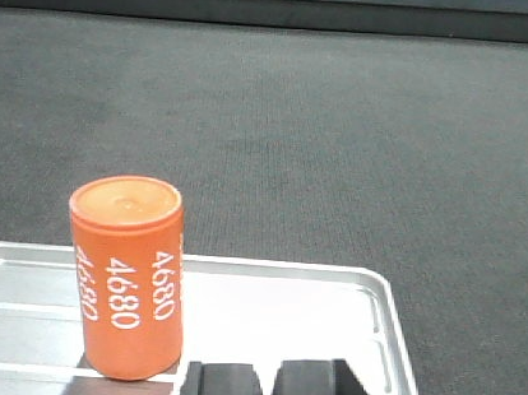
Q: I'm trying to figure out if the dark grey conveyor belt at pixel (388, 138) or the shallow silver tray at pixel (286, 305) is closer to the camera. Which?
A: In the comparison between the dark grey conveyor belt at pixel (388, 138) and the shallow silver tray at pixel (286, 305), the closer to the camera is the shallow silver tray.
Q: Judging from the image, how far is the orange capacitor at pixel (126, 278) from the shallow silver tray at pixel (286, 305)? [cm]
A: The Euclidean distance from the orange capacitor at pixel (126, 278) to the shallow silver tray at pixel (286, 305) measures 11.0 centimeters.
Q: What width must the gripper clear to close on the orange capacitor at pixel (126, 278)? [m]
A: Width-wise, the orange capacitor at pixel (126, 278) comes in at 0.044 meters.
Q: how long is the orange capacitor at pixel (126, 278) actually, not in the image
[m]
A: The overall length of the orange capacitor at pixel (126, 278) works out to 0.089 meters.
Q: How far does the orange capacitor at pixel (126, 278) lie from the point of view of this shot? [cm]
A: Relative to the camera, the orange capacitor at pixel (126, 278) sits at a depth of 25.6 centimeters.
